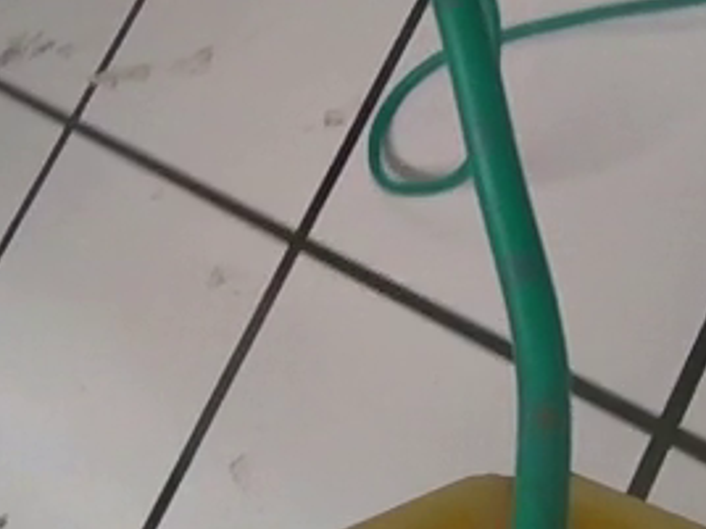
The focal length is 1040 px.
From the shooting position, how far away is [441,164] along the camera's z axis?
9.07 inches

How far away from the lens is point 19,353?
29.3 cm

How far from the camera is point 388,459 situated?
0.218m

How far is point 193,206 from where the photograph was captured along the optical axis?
0.272 meters

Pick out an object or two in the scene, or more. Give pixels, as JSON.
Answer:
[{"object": "green cable", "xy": [475, 82]}]

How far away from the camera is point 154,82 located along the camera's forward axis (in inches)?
11.65

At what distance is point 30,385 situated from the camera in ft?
0.943

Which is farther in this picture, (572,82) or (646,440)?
(572,82)

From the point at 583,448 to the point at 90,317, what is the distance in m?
0.142

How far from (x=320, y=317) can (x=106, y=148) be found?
9.6 centimetres

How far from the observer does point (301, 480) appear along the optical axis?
22.9cm

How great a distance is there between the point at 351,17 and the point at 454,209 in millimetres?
64

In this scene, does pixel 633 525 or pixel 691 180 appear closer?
pixel 633 525

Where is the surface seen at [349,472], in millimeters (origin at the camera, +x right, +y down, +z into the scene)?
(0, 42, 222)

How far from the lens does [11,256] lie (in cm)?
30.9

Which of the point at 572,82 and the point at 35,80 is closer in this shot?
the point at 572,82

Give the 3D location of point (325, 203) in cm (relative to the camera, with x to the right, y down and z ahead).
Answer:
(-0.6, -1.5, 24.7)

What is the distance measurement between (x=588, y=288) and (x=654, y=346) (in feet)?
0.060
